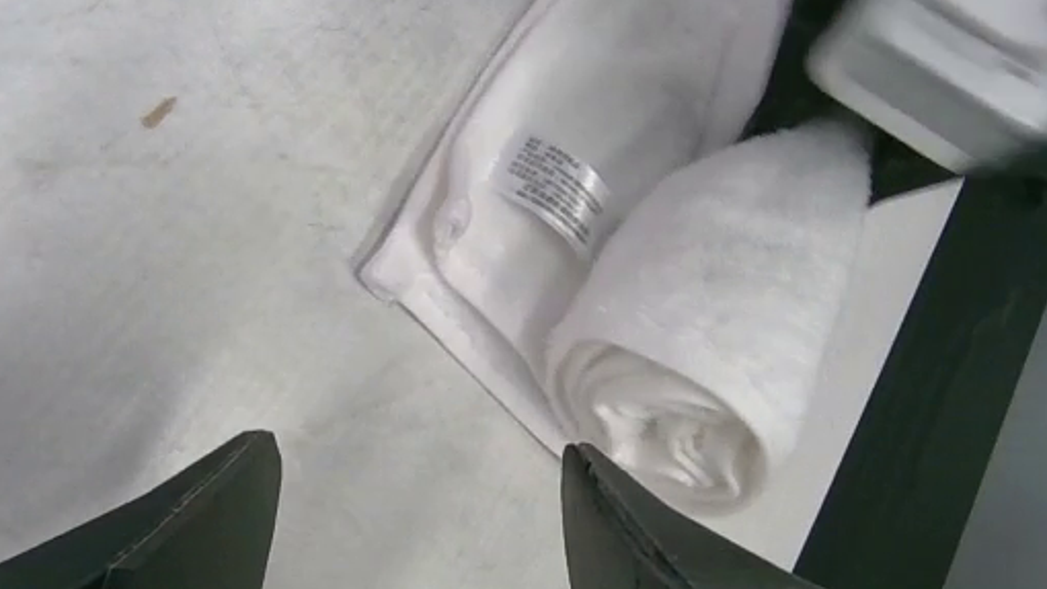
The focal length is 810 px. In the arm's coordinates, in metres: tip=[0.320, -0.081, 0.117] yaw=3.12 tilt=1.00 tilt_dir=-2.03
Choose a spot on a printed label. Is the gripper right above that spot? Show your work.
Printed label: pixel (555, 185)
Where the gripper would land: (235, 416)
Error right in the image ≈ 0.122 m
Error up in the image ≈ 0.083 m
Image right, in the arm's axes = (cos(yaw), sin(yaw)) = (cos(3.12), sin(3.12)) = (-1.000, 0.022)
Image up, in the arm's axes = (-sin(yaw), cos(yaw)) = (-0.022, -1.000)
Move = error right · image right + error up · image up = 0.122 · (-1.000, 0.022) + 0.083 · (-0.022, -1.000) = (-0.124, -0.080) m
Goal = tip + move = (0.320, -0.081) + (-0.124, -0.080) = (0.196, -0.161) m
Length of the move = √((-0.124)² + (-0.080)²) = 0.148 m
Lined up (within 0.02 m)? 0.148 ≥ 0.02, so no
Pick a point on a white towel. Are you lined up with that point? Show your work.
White towel: pixel (686, 349)
Where the gripper would land: (235, 416)
Error right in the image ≈ 0.108 m
Error up in the image ≈ 0.020 m
Image right, in the arm's axes = (cos(yaw), sin(yaw)) = (cos(3.12), sin(3.12)) = (-1.000, 0.022)
Image up, in the arm's axes = (-sin(yaw), cos(yaw)) = (-0.022, -1.000)
Move = error right · image right + error up · image up = 0.108 · (-1.000, 0.022) + 0.020 · (-0.022, -1.000) = (-0.108, -0.018) m
Goal = tip + move = (0.320, -0.081) + (-0.108, -0.018) = (0.212, -0.099) m
Length of the move = √((-0.108)² + (-0.018)²) = 0.109 m
Lined up (within 0.02 m)? 0.109 ≥ 0.02, so no
